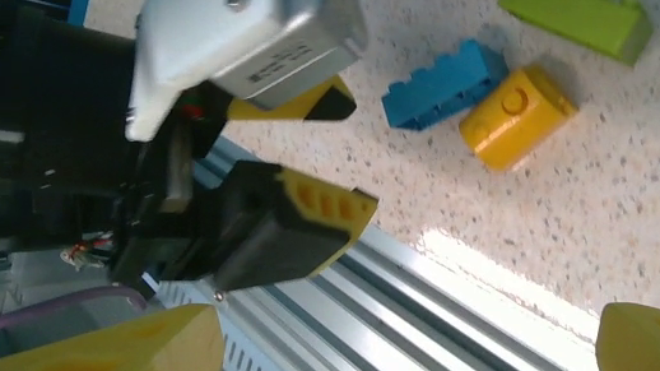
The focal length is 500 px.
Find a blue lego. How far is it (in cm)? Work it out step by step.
Location: (442, 89)
Edges: (388, 120), (501, 54)
Apparent size = √((501 − 388)² + (120 − 54)²) = 131 px
Actual size ≈ 7.0 cm
Depth = focal length × actual size / apparent size = 500 × 7.0 / 131 = 26.7 cm
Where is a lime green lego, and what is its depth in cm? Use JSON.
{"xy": [616, 28], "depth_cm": 20.7}
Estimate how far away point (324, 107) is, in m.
0.245
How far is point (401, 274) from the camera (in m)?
0.301
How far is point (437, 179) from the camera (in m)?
0.289
